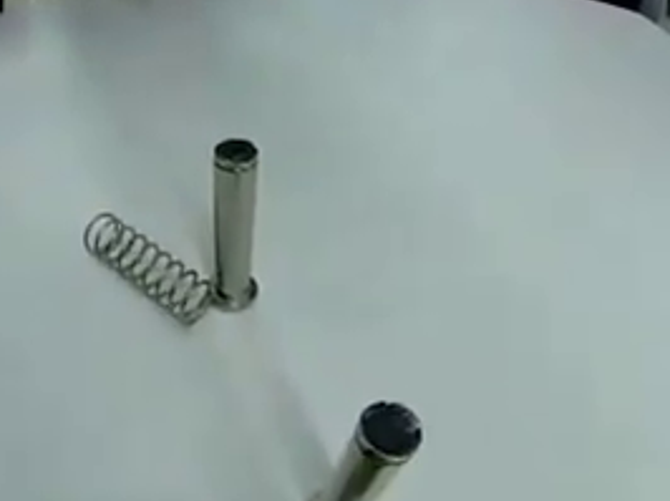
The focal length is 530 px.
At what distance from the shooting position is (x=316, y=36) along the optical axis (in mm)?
349

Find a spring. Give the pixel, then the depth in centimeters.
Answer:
(147, 270), 17.3 centimeters

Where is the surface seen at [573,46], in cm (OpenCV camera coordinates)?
(24.2, -21.3, 47.4)

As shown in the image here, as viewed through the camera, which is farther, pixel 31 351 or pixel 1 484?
pixel 31 351

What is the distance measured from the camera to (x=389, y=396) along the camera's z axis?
159mm

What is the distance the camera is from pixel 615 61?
48.8 cm

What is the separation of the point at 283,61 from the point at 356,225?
15.0 cm

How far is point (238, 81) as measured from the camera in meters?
0.284

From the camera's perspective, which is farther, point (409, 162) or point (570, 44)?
point (570, 44)

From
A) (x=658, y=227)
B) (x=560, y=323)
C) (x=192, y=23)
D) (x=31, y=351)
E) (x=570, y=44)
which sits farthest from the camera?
(x=570, y=44)

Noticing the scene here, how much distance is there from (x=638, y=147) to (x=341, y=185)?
24.8 cm

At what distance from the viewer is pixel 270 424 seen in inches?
5.72

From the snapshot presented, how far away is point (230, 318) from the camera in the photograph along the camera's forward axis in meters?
0.169

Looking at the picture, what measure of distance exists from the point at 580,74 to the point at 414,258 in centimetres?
32.4

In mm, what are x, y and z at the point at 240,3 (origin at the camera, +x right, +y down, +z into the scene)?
(-65, -196, 382)

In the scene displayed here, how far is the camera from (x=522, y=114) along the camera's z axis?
0.320 meters

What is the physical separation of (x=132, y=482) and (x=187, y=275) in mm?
72

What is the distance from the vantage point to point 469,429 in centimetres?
15.6
